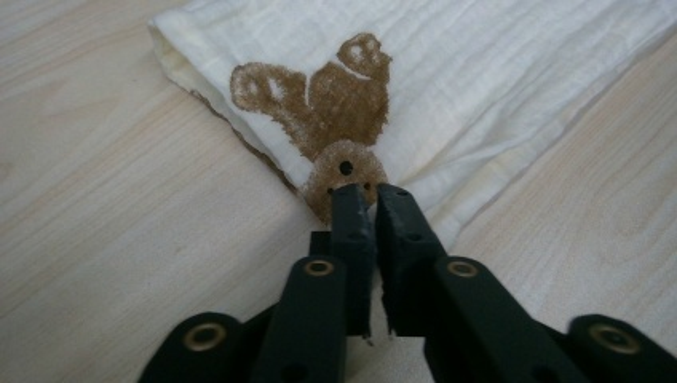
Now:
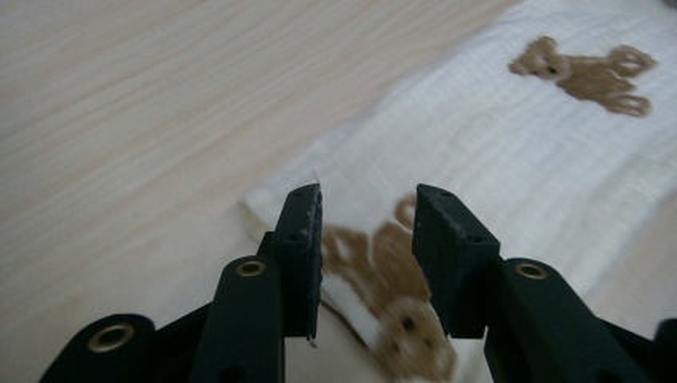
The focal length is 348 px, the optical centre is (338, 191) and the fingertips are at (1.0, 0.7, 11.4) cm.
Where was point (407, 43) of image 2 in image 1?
out of view
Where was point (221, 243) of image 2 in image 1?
[135, 87]
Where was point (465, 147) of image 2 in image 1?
out of view
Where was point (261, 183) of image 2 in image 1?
[176, 6]
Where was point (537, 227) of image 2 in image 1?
[499, 71]
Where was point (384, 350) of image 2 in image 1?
[316, 192]
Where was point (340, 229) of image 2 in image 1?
[274, 67]
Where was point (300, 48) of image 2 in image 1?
out of view
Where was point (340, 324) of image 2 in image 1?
[267, 167]
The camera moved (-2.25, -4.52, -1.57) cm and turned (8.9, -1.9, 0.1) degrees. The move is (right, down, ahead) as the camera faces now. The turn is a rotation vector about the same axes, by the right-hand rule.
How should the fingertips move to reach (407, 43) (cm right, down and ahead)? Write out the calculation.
Match in image 1: out of view, so can't triangulate
Depth by eye ≈ 22.6 cm
Right of the camera = (x - centre x) * depth / focal length = (407 - 338) * 22.6 / 348 = 4.5 cm
Down from the camera = (y - centre y) * depth / focal length = (43 - 191) * 22.6 / 348 = -9.6 cm
From the fingertips = (right, down, depth) - fingertips = (4.5, -9.6, 22.6) - (1.0, 0.7, 11.4) = (3.5, -10.3, 11.2) cm
If I closed now, would that point be between the fingertips? no
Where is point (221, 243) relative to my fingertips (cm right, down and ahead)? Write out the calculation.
Match in image 1: (135, 87)
Lens distortion: small
With the camera's turn undone = (135, 87) rotated by (-8.9, 1.9, -0.1) degrees = (156, 145)
Shift in y = 145 - 243 = -98 px
Pixels from centre = 145 - 191 = -46 px
Depth = (focal length * move down - pixels from centre * move ahead) / shift = (348 * (-4.52) - (-46) * (-1.57)) / (-98) = (-1572.96 - 72.22) / (-98) = -1645.18 / (-98) = 16.8 cm
Right of the camera = (x - centre x) * depth / focal length = (221 - 338) * 16.8 / 348 = -5.6 cm
Down from the camera = (y - centre y) * depth / focal length = (243 - 191) * 16.8 / 348 = 2.5 cm
From the fingertips = (right, down, depth) - fingertips = (-5.6, 2.5, 16.8) - (1.0, 0.7, 11.4) = (-6.6, 1.8, 5.4) cm
If I closed now, would that point be between the fingertips? no
